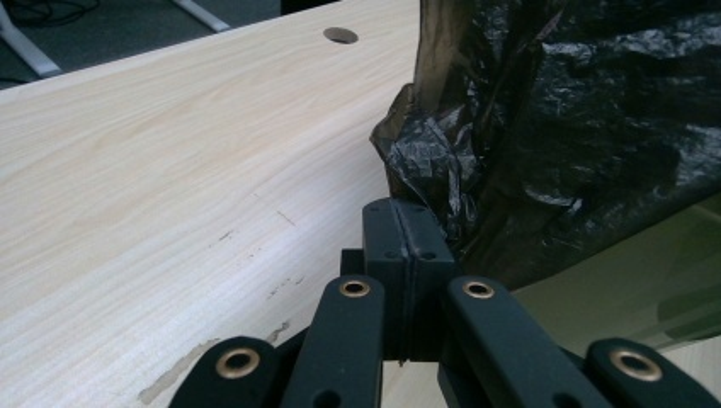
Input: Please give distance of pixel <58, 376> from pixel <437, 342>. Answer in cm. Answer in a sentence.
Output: From pixel <58, 376> to pixel <437, 342> it is 22.1 cm.
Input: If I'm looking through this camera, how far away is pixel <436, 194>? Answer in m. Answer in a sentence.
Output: The estimated depth of pixel <436, 194> from the camera is 0.128 m.
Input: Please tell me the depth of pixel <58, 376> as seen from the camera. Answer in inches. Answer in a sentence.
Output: The estimated depth of pixel <58, 376> from the camera is 7.8 in.
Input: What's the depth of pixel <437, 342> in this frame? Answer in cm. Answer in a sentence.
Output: The camera sees pixel <437, 342> at a depth of 8.4 cm.
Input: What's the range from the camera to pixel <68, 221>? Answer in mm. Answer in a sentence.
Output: The estimated depth of pixel <68, 221> from the camera is 258 mm.
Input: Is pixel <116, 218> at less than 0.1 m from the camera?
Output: nope
